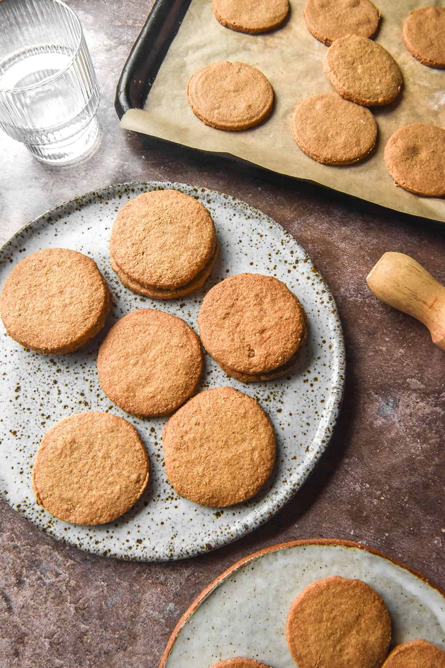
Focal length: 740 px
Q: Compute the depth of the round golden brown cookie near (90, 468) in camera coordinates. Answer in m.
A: Its depth is about 0.398 m.
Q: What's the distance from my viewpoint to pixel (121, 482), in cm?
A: 39.4 cm or so.
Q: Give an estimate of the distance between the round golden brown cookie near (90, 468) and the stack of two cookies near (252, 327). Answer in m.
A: Straight line: 0.117 m.
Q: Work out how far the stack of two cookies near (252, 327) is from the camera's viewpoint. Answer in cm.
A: Roughly 41.1 cm.
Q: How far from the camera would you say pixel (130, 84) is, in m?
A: 0.480 m, roughly.
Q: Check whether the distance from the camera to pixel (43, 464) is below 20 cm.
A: No.
